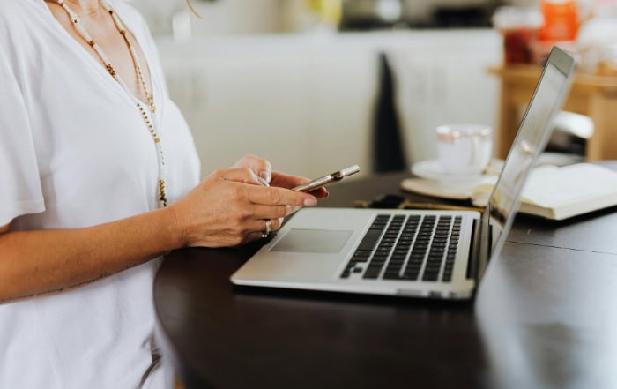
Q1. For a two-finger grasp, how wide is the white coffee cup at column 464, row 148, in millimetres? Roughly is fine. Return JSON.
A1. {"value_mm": 75}

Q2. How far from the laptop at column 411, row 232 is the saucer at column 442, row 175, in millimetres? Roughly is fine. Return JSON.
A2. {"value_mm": 268}

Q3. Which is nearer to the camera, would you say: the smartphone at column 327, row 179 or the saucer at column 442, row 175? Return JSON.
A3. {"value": "smartphone"}

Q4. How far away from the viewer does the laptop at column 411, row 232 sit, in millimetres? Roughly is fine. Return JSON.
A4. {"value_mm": 1161}

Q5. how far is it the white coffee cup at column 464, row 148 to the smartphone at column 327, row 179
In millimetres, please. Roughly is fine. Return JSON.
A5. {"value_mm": 314}

